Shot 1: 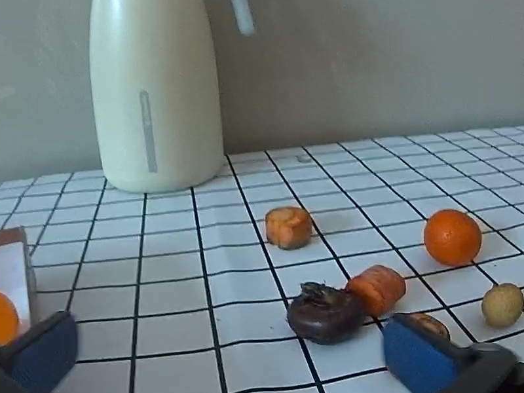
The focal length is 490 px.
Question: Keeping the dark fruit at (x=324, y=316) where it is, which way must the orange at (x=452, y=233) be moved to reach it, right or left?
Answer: left

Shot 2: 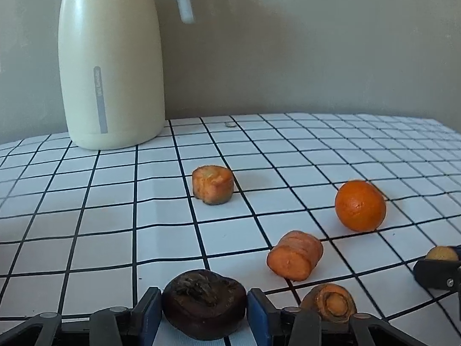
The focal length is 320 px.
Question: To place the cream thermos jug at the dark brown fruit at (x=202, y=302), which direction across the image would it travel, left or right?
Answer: right

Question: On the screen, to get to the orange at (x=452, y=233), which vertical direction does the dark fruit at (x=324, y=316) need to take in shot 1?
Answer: up

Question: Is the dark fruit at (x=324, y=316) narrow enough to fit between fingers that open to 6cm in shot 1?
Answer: yes

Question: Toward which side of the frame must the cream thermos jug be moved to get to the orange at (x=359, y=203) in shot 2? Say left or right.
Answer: right

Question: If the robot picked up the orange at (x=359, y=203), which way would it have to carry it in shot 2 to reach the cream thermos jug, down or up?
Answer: up

